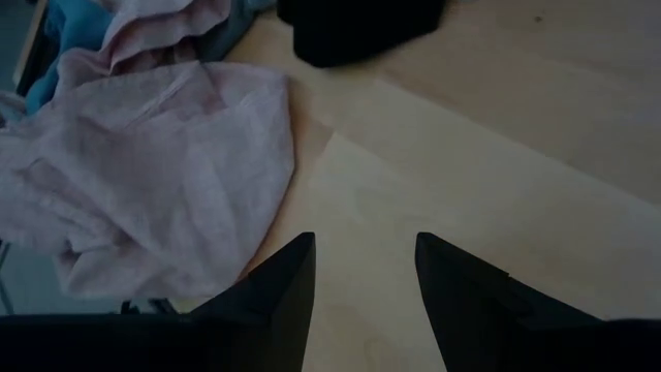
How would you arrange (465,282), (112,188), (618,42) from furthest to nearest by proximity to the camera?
(112,188) > (618,42) > (465,282)

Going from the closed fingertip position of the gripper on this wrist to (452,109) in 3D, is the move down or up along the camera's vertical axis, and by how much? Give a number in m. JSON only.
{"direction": "up", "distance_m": 0.063}

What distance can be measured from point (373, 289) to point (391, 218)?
45 millimetres

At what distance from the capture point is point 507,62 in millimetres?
178

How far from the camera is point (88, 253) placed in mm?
256

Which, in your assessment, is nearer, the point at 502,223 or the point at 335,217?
the point at 502,223

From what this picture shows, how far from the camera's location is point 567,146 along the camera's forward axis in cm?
16.1

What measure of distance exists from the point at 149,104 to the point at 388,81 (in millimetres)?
181

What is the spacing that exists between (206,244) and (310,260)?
0.162 m

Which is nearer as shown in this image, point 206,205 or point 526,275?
point 526,275

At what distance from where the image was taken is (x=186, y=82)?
256 millimetres

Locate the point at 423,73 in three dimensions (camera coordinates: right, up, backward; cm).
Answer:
(5.5, 6.8, -20.1)

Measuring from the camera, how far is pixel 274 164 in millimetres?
234

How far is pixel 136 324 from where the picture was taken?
35mm

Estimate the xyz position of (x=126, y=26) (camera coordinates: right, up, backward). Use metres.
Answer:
(-0.155, 0.121, -0.248)

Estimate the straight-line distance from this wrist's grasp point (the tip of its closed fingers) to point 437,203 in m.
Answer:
0.094

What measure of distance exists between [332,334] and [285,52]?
20.6cm

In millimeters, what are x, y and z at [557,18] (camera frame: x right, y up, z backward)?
(114, 86, -168)

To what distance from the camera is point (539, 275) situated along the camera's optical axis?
16.1 cm

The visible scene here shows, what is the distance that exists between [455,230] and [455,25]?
0.119 meters

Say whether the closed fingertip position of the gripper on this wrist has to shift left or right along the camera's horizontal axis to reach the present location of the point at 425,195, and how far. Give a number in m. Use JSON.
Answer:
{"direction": "right", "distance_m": 0.042}

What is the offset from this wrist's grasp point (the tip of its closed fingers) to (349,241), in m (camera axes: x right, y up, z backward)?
(0.000, -0.016, -0.105)

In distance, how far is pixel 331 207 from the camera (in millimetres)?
224

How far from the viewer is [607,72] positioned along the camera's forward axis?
15.6 centimetres

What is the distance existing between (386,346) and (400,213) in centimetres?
7.8

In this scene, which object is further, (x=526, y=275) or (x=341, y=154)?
(x=341, y=154)

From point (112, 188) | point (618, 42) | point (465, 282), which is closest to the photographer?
point (465, 282)
